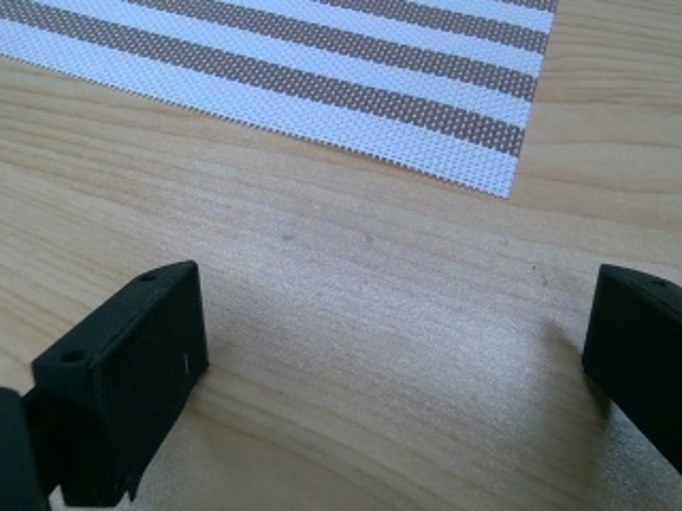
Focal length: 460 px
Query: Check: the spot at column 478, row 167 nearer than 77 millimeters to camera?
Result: No.
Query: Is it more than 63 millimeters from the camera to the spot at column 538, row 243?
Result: Yes.
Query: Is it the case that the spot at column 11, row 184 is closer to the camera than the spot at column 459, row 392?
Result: No.
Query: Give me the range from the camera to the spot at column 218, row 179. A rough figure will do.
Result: 126 millimeters.
